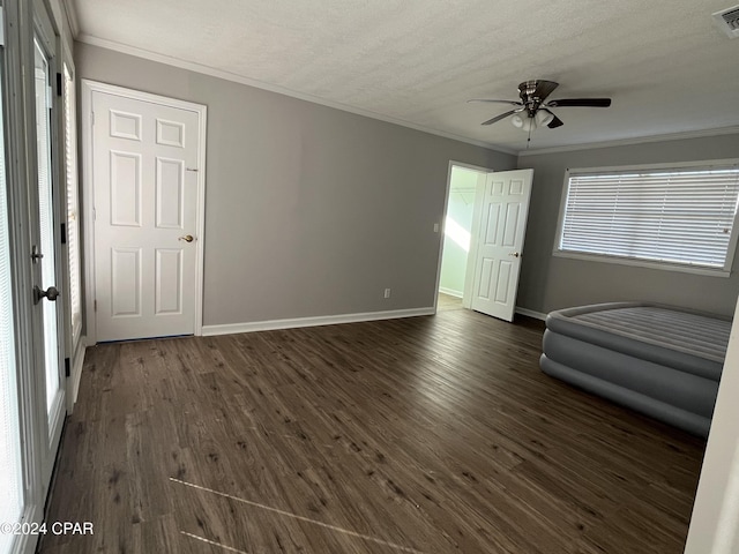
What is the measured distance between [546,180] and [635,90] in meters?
2.52

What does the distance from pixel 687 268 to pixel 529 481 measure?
12.4 ft

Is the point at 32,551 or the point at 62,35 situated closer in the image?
the point at 32,551

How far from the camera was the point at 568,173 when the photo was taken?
211 inches

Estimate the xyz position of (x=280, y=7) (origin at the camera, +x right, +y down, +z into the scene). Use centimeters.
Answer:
(-55, -164, 231)

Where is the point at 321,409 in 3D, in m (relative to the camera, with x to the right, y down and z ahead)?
(-0.33, 0.90, 2.58)

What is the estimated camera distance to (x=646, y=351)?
2787 millimetres

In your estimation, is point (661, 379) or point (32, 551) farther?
point (661, 379)

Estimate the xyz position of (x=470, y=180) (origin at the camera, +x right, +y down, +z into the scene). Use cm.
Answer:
(186, -177, 698)

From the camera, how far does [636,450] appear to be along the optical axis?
2.39m

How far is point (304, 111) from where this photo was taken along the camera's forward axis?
4.01 meters

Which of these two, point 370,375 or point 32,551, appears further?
point 370,375

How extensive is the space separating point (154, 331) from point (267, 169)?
192 cm

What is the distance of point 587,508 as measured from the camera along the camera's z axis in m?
1.85

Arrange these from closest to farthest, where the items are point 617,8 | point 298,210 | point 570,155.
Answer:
point 617,8 < point 298,210 < point 570,155

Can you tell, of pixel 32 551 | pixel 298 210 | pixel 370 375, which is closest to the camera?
pixel 32 551

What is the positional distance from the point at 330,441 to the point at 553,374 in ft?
7.26

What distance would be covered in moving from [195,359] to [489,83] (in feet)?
11.2

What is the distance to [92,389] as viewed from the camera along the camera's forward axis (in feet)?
8.43

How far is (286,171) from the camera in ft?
13.1

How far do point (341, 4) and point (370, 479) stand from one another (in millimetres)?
2638

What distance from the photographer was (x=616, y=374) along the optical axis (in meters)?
2.97

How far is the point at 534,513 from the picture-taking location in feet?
5.88
